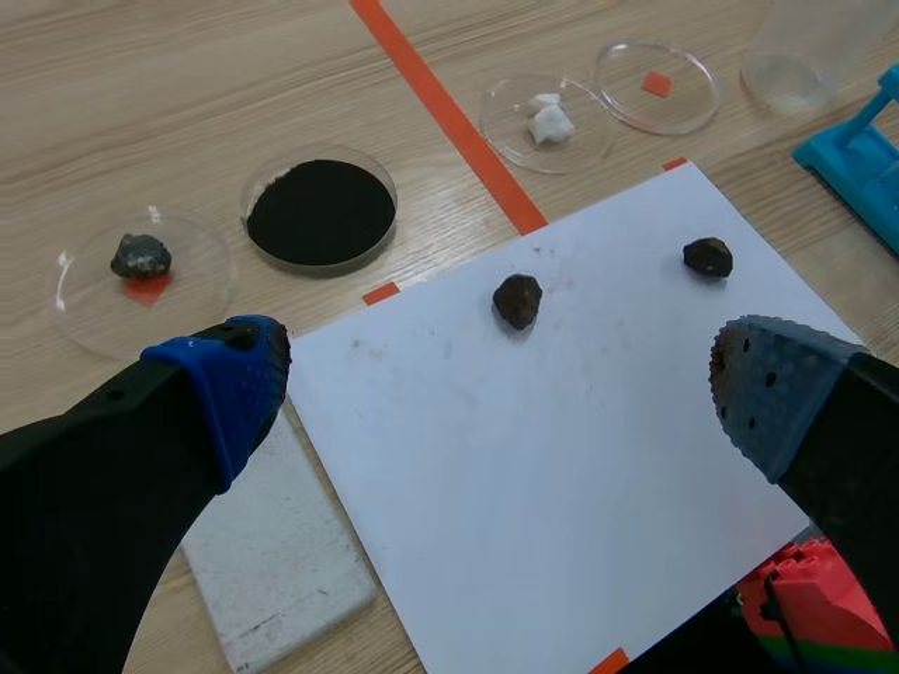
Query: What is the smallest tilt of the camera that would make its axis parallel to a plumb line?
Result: 26 deg.
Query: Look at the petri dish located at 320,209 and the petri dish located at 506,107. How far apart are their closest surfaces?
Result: 7.4 centimeters.
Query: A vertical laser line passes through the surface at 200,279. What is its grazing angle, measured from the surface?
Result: 76 deg.
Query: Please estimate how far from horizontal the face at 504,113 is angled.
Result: 2 deg.
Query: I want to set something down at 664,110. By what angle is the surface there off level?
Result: 1 deg.
